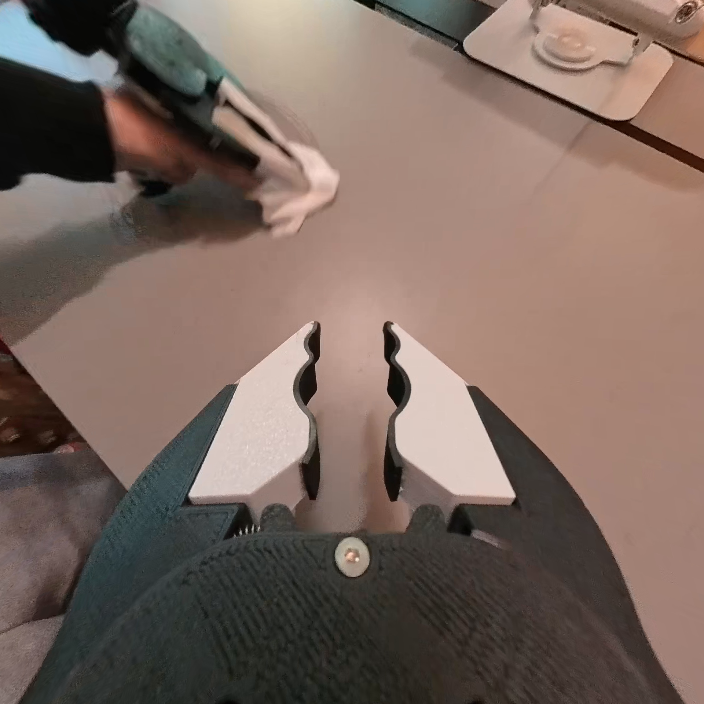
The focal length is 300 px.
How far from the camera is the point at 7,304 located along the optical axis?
10.18 inches

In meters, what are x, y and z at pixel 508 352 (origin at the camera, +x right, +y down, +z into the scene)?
(0.131, 0.000, 0.248)

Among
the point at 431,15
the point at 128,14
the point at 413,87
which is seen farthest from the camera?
the point at 431,15

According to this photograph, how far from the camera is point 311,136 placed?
32.9 cm

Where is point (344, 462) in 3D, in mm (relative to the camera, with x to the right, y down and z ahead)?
(-6, 82, 219)

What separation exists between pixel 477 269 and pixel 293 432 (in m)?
0.26

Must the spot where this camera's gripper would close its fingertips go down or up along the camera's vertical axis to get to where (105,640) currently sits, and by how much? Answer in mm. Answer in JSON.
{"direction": "down", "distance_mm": 55}

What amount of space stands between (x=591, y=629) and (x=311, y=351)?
100mm

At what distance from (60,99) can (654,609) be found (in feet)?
1.68

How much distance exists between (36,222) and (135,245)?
106 millimetres

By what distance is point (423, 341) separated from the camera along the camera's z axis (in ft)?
0.82

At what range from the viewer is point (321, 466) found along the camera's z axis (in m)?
0.22

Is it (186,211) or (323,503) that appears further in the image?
(186,211)

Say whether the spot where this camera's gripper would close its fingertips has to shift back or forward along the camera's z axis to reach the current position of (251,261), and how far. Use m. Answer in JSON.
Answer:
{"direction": "forward", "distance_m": 0.123}

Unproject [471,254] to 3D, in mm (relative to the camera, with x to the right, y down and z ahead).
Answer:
(113, -92, 280)

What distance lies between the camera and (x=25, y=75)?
18.6 centimetres

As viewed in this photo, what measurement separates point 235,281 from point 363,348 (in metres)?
0.13

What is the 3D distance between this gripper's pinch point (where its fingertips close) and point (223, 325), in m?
0.15

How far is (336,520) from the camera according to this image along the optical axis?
0.21m

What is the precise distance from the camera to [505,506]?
0.06 meters

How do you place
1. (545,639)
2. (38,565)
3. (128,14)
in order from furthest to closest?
(38,565)
(128,14)
(545,639)

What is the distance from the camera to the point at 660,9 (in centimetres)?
23.2

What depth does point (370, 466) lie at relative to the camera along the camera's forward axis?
0.716 feet

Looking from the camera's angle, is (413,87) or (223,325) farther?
(413,87)

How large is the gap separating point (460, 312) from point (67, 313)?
13.48 inches

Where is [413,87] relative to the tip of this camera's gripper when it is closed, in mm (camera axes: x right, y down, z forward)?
(75, -305, 204)

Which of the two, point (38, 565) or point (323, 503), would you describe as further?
point (38, 565)
